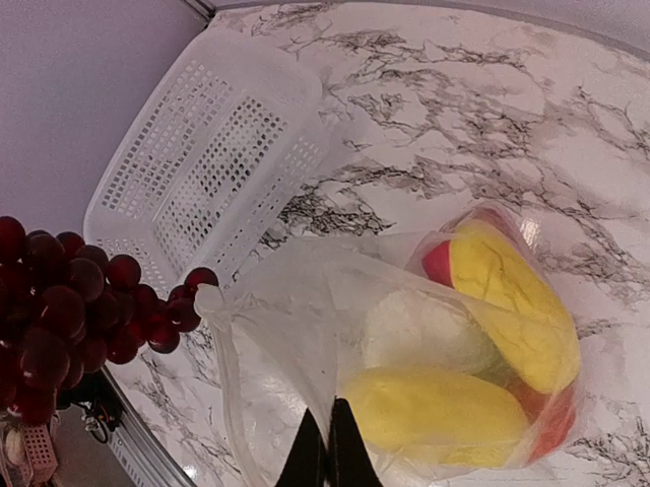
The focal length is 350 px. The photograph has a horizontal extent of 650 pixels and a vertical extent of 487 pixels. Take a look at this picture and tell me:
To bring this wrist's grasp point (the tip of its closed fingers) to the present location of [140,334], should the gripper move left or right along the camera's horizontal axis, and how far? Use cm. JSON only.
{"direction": "left", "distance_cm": 9.2}

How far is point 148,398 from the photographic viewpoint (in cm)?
45.7

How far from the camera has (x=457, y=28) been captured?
0.33m

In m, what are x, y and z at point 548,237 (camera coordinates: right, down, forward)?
(0.198, -0.003, 0.255)

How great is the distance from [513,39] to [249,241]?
373 millimetres

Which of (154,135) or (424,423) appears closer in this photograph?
(424,423)

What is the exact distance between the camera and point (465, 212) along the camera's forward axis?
0.30 meters

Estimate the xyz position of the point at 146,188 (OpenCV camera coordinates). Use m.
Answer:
(-0.250, -0.077, 0.471)

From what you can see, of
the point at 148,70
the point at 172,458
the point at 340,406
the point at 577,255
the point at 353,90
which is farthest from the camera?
the point at 148,70

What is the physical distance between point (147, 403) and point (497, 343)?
1.623 feet

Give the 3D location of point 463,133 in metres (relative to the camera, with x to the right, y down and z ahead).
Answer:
(0.142, -0.104, 0.309)

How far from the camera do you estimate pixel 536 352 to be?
0.535ft

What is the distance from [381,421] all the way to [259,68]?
0.34 m

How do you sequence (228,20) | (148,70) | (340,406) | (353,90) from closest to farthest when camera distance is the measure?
(340,406)
(353,90)
(228,20)
(148,70)

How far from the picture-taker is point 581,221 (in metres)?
0.24

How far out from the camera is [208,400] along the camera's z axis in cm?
39.8

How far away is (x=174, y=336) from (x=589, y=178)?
346 millimetres

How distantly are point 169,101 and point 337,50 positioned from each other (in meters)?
0.23

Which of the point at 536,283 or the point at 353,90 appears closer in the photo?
the point at 536,283

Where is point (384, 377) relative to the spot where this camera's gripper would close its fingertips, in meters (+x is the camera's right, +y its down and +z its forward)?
(0.038, 0.027, 0.095)

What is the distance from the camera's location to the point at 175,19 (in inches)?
23.51

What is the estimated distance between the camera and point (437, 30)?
342 mm

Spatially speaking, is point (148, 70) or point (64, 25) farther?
point (148, 70)

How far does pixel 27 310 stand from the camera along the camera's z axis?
10.8 centimetres

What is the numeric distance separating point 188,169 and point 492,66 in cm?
42.3

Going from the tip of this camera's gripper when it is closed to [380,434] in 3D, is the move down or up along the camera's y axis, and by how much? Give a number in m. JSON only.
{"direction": "down", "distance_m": 0.058}

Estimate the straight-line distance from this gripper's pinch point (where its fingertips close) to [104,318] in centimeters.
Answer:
11.5
